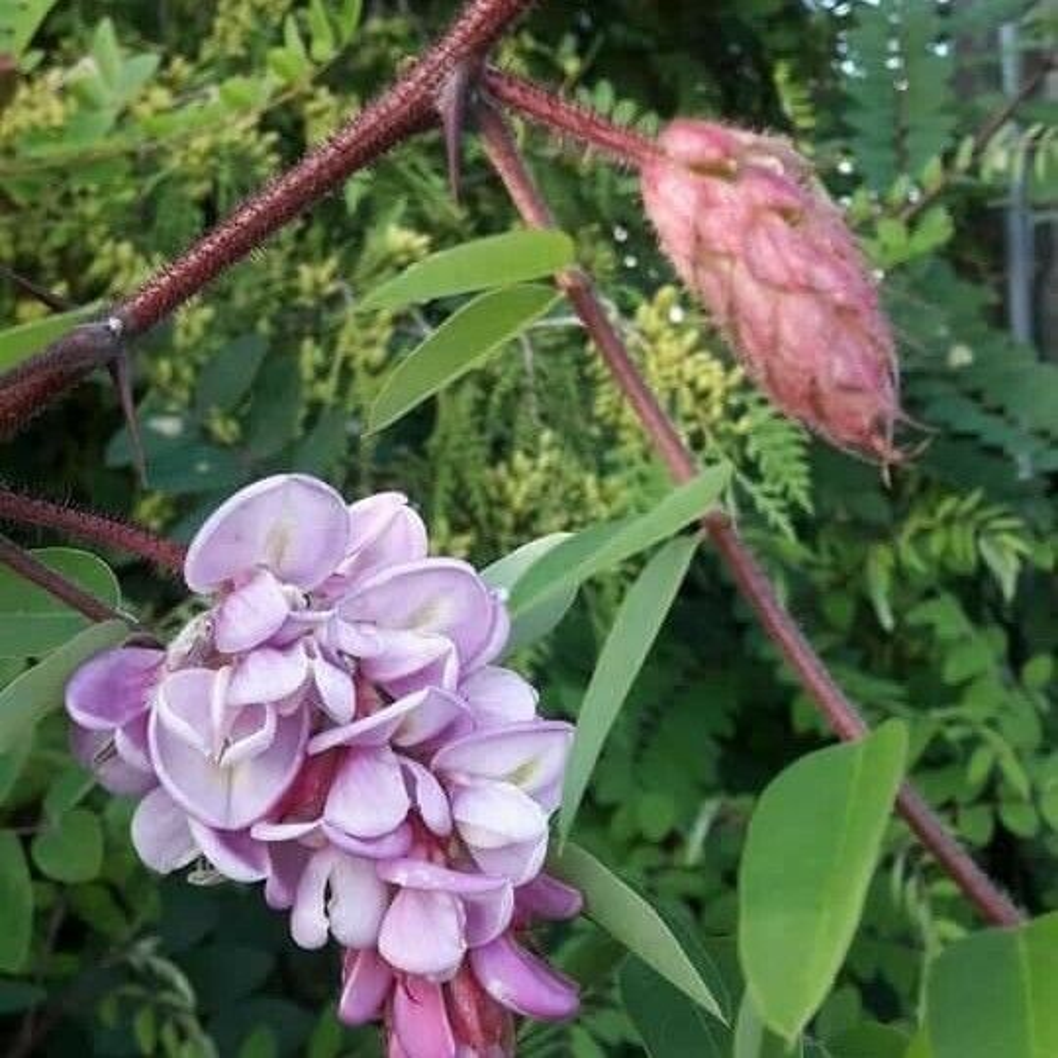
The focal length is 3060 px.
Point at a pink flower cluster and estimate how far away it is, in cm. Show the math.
Pixel: (349, 761)
Opposite edges: (204, 526), (510, 1051)
Size in pixels = √((510 - 204)² + (1051 - 526)²) = 608 px
Physical size ≈ 6.5 cm
Depth = focal length × physical size / size in pixels = 3060 × 6.5 / 608 = 32.7 cm
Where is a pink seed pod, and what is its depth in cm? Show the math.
Pixel: (776, 277)
Opposite edges: (678, 120), (894, 461)
Size in pixels = √((894 - 678)² + (461 - 120)²) = 404 px
Physical size ≈ 4.6 cm
Depth = focal length × physical size / size in pixels = 3060 × 4.6 / 404 = 34.8 cm
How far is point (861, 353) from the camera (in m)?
0.340
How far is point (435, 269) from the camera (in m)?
0.383
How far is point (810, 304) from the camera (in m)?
0.341
